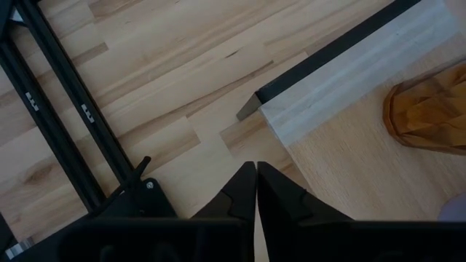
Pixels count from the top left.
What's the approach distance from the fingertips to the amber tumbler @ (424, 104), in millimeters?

About 65 mm

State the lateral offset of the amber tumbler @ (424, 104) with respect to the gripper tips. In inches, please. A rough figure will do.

5 in to the right

